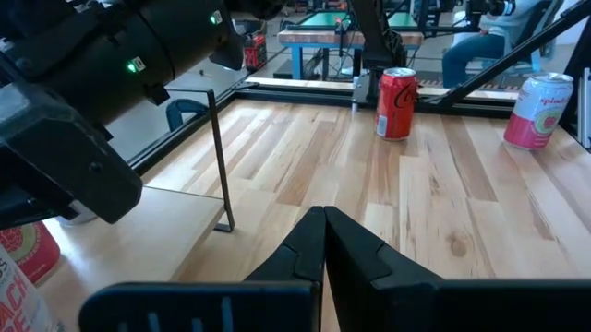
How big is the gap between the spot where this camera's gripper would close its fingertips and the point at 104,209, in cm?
8.9

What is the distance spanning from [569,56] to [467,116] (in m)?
0.22

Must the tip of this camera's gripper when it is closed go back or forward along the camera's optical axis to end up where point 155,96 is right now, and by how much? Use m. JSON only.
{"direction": "forward", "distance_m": 0.074}

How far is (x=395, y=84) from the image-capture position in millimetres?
508

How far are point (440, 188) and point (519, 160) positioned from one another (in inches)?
7.09

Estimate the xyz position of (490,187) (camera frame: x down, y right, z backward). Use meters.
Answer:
(0.028, 0.287, -0.441)

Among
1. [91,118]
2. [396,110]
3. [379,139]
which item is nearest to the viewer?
[91,118]

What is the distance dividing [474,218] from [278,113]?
1.505 feet

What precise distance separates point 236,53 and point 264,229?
228 millimetres

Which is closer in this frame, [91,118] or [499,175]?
[91,118]

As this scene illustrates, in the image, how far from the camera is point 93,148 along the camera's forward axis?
0.360ft

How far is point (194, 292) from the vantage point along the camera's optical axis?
0.04m

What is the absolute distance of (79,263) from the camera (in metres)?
0.28

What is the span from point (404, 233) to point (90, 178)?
1.116 feet

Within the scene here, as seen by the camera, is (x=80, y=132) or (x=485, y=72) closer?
(x=80, y=132)

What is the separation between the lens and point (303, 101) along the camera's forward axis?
74.8 centimetres

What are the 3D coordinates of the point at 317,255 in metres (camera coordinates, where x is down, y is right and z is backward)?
(0.020, 0.004, -0.068)

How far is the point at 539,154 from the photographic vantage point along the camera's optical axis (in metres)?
0.51

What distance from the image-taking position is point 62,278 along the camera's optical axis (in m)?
0.27

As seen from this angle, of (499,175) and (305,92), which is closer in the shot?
(499,175)

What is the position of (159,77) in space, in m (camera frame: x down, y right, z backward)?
(-0.055, -0.083, -0.178)

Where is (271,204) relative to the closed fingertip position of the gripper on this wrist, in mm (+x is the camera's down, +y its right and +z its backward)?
(31, -48, -314)

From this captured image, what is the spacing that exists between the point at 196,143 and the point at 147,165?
10.7cm

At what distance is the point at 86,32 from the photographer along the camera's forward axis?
0.15m

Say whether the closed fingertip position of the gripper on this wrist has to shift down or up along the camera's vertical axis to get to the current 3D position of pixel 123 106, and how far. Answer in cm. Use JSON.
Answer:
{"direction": "up", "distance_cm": 5.5}

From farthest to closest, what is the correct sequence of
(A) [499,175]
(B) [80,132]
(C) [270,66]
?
(C) [270,66] > (A) [499,175] > (B) [80,132]

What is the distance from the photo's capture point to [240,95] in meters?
0.79
